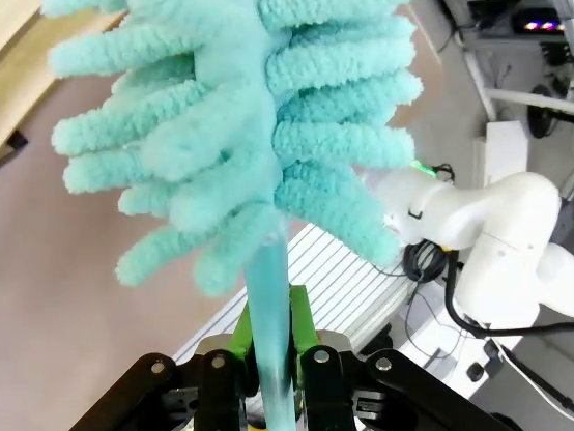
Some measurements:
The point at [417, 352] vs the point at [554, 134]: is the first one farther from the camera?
no
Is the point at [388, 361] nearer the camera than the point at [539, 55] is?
yes
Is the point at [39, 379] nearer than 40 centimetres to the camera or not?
no
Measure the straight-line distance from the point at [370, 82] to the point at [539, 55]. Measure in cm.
273.5 centimetres
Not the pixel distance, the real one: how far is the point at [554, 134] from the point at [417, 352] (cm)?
228.7 centimetres
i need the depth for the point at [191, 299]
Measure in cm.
58.1 centimetres
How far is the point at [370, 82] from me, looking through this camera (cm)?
8.8 centimetres
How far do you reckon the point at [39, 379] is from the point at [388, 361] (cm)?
66.5 centimetres
